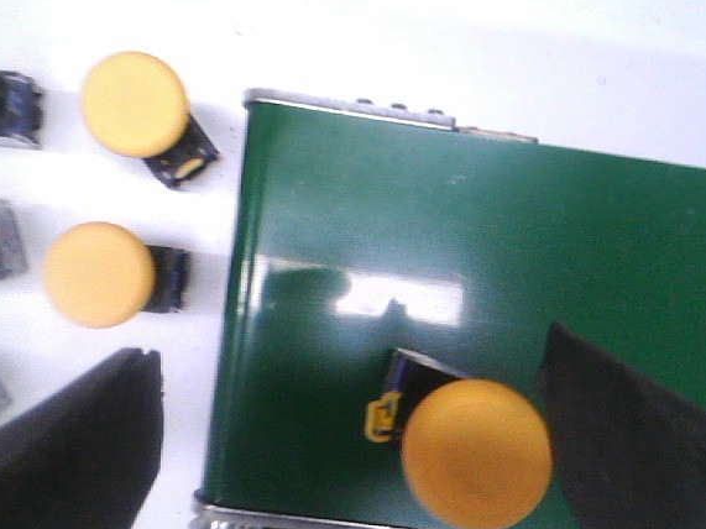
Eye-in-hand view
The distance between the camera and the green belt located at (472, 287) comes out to 23.1 cm.
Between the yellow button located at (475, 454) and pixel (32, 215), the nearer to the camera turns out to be the yellow button located at (475, 454).
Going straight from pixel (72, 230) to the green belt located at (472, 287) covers 14.8 cm.
